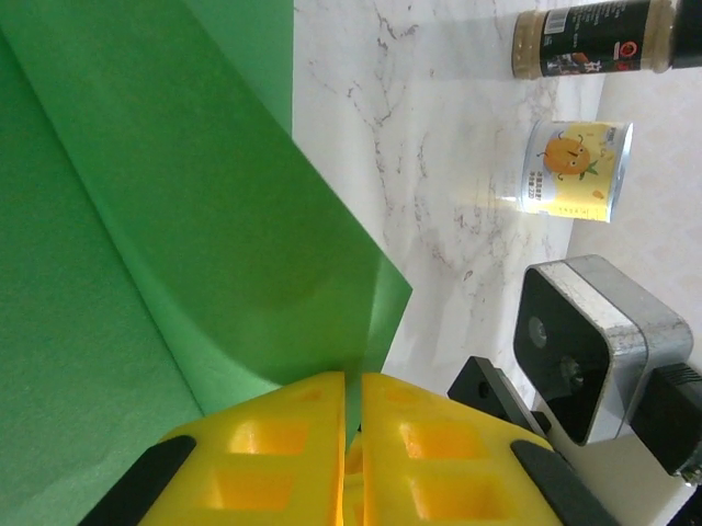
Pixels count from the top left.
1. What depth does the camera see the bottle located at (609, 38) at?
22.4 cm
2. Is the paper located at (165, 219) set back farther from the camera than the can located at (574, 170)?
no
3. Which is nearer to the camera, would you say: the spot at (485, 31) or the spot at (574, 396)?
the spot at (574, 396)
